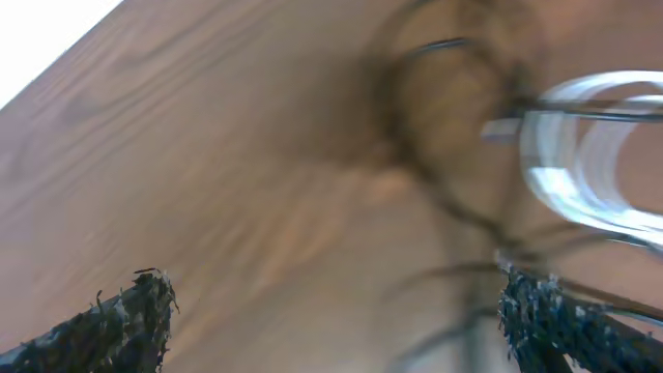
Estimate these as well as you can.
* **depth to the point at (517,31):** 243 millimetres
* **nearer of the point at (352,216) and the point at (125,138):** The point at (352,216)
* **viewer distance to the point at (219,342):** 254 millimetres
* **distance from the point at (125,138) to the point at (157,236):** 106 millimetres
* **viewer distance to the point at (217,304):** 261 millimetres
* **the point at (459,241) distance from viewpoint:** 224 millimetres
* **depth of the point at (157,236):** 288 millimetres
